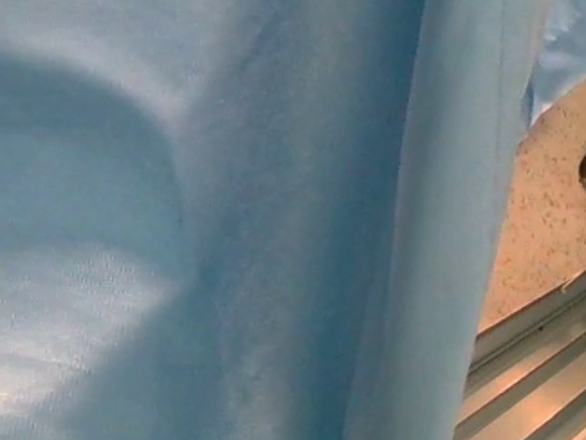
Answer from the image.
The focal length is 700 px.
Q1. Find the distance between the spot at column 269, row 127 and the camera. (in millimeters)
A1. 242 millimeters

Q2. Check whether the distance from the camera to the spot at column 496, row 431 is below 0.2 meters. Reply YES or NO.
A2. NO

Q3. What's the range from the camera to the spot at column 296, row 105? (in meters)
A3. 0.240 meters

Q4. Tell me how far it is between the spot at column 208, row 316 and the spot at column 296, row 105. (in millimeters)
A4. 76 millimeters

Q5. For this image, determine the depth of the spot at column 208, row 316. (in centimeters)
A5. 23.6 centimeters

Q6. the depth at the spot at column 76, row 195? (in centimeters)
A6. 22.6 centimeters

